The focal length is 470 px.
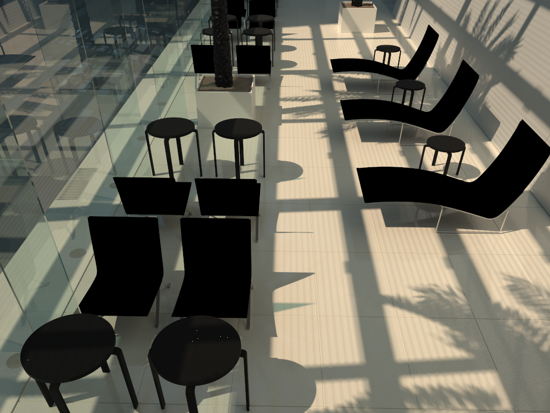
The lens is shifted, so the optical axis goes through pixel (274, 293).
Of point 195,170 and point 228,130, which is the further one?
point 195,170

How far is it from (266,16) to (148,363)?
436 inches

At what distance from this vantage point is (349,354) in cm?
451

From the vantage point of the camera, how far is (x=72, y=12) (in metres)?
5.02

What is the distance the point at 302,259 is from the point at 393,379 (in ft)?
6.43

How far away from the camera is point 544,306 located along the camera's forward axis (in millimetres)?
5034

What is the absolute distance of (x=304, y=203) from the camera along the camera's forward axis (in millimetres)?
6616

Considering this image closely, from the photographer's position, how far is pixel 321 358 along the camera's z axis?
447 centimetres

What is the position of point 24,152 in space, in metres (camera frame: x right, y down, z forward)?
(-2.21, -1.25, 4.13)

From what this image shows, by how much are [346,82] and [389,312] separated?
7541 millimetres

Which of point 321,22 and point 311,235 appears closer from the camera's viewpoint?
point 311,235

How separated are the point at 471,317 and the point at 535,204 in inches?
112

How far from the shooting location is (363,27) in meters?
14.0

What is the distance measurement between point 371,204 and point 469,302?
2172mm

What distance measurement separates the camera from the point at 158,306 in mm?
4796

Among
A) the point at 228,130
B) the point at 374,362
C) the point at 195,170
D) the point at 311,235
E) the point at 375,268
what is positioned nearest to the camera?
the point at 374,362

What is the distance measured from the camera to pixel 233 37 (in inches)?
533

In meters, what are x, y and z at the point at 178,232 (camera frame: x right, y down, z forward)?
(-1.25, -0.80, 6.06)

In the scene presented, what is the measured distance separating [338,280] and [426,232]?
159 cm

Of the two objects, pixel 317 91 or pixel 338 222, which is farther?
pixel 317 91

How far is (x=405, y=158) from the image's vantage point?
25.2ft

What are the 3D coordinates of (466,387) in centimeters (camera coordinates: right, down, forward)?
(173, 84, 422)

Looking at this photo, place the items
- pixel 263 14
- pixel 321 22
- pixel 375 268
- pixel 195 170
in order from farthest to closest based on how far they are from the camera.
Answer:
pixel 321 22, pixel 263 14, pixel 195 170, pixel 375 268
